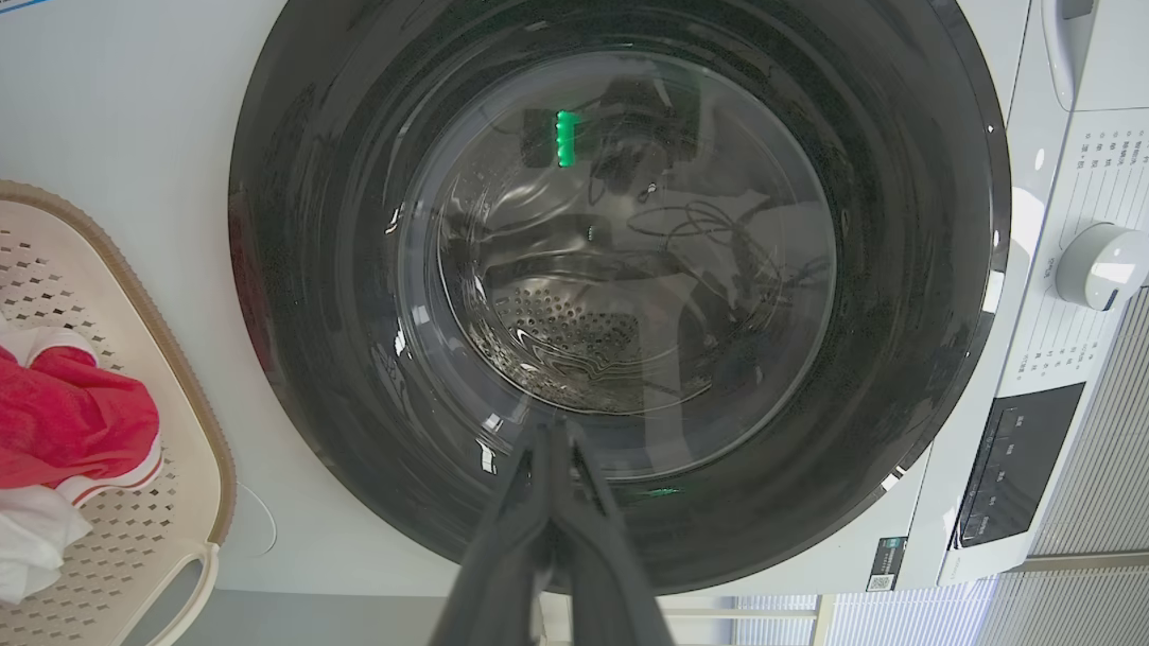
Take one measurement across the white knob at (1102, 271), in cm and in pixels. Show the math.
Real size ~ 4.8 cm
Endpoints: (1092, 308), (1115, 225)
Size in pixels = sqrt((1115 - 1092)**2 + (308 - 225)**2) = 86 px
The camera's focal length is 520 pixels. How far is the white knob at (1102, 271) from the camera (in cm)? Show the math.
Distance from the camera = focal length * real size / size in pixels = 520 * 4.8 / 86 = 29.0 cm
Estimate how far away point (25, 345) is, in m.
0.311
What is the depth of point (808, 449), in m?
0.346
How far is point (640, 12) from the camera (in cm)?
25.9
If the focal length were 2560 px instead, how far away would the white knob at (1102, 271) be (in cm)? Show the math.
Distance from the camera = focal length * real size / size in pixels = 2560 * 4.8 / 86 = 142.9 cm
